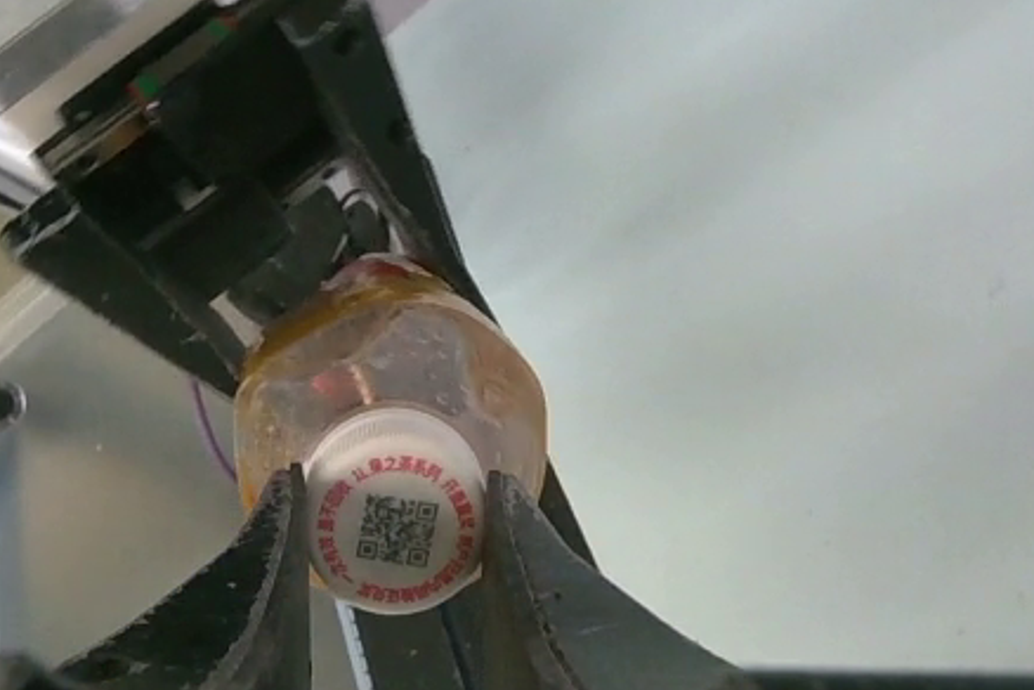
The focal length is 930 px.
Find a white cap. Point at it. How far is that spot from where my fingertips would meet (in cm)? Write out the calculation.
Where the fingertips would meet: pixel (406, 486), depth ≈ 14.9 cm
White cap: pixel (395, 483), depth ≈ 14.1 cm
Forward = object depth - fingertip depth = 14.1 - 14.9 = -0.8 cm
Right of the fingertips ≈ -0.2 cm
Down from the fingertips ≈ -0.2 cm
Total distance = √(forward² + right² + down²) = √((-0.8)² + (-0.2)² + (-0.2)²) = 0.8 cm
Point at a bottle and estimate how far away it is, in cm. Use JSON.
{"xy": [400, 357], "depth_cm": 18.2}
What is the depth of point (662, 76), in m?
0.595
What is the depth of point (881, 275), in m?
0.468
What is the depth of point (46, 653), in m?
0.732
